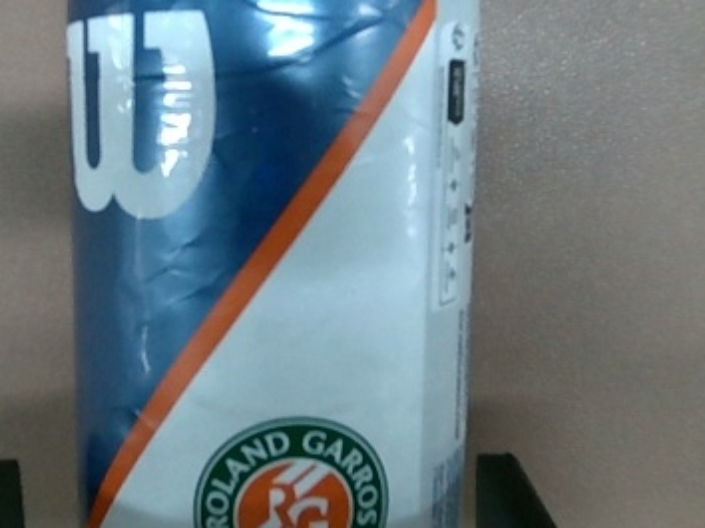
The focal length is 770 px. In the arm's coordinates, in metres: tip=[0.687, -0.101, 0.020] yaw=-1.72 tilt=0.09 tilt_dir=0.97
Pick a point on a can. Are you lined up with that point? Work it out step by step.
Can: at (271, 12)
Going straight down, the gripper lands at: (250, 471)
Offset right in the picture ≈ 0.010 m
Offset up in the picture ≈ 0.088 m
Picture right, in the arm's axes = (cos(yaw), sin(yaw)) = (cos(-1.72), sin(-1.72)) = (-0.149, -0.989)
Picture up, in the arm's axes = (-sin(yaw), cos(yaw)) = (0.989, -0.149)
Move = offset right × picture right + offset up × picture up = 0.010 × (-0.149, -0.989) + 0.088 × (0.989, -0.149) = (0.086, -0.023) m
New position = tip + move = (0.687, -0.101) + (0.086, -0.023) = (0.773, -0.124) m
Distance to move = √(0.086² + (-0.023)²) = 0.089 m
Lined up (within 0.02 m)? 0.089 ≥ 0.02, so no
